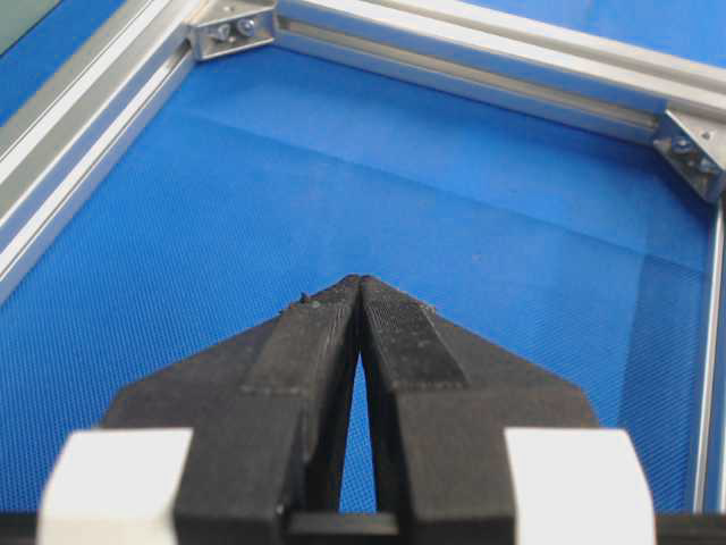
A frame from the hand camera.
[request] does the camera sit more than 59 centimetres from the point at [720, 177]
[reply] no
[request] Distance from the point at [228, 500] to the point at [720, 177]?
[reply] 24.9 centimetres
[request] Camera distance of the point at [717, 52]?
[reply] 34.1 centimetres
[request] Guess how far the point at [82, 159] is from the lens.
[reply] 26.3 centimetres
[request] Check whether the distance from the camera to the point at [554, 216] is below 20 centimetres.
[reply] no
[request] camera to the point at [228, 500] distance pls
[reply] 6.3 centimetres
